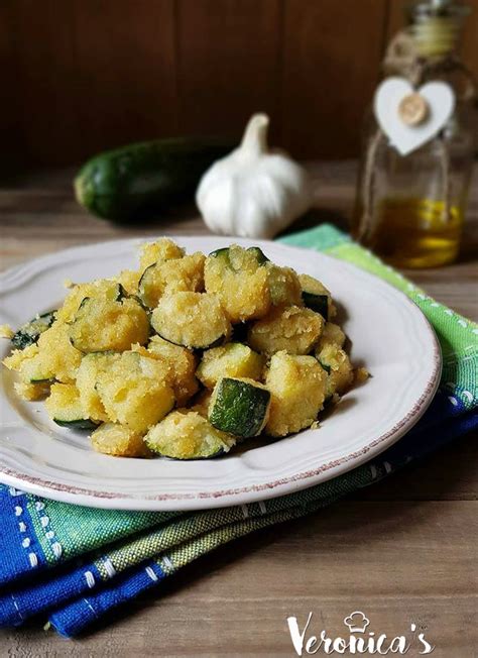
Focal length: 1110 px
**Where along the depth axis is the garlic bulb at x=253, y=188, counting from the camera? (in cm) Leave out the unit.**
65.7

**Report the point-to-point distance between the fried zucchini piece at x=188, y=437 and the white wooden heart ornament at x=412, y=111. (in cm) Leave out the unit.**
26.1

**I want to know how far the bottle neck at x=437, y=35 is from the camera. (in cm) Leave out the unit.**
60.1

